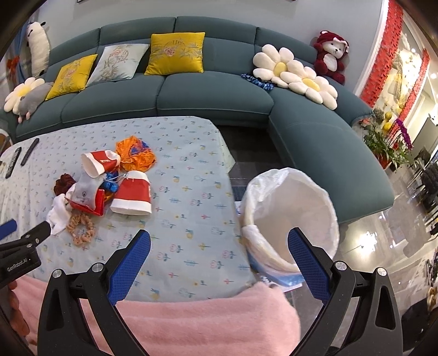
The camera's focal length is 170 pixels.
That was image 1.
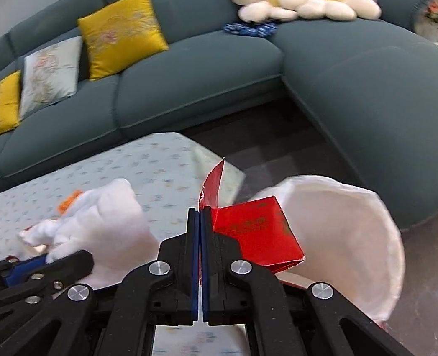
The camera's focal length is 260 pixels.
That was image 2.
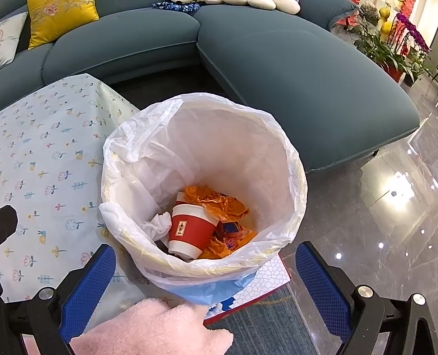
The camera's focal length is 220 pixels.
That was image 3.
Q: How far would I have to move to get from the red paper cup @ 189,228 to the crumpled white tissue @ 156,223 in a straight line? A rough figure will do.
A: 2 inches
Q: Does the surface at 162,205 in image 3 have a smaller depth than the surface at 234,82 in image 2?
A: yes
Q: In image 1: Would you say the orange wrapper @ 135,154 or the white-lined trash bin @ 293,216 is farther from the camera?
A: the white-lined trash bin
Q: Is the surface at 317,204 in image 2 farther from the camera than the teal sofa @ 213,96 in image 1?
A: no
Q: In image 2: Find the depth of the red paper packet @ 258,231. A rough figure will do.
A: 5 inches
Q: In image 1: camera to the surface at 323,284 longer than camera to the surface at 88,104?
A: no
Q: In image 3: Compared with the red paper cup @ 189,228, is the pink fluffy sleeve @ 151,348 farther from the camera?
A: no
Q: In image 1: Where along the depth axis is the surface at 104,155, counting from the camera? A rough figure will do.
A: 14 inches
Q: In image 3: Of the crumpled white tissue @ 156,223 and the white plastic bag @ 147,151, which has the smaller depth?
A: the white plastic bag
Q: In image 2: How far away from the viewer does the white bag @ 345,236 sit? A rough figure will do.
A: 16 inches
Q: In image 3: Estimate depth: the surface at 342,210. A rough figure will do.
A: 31 inches
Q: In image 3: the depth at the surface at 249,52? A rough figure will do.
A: 24 inches
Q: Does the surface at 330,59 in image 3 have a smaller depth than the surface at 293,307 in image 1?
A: no
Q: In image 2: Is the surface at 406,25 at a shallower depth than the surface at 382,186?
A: no
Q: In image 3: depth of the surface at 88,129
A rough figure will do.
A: 13 inches
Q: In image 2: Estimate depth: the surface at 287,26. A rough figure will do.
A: 40 inches
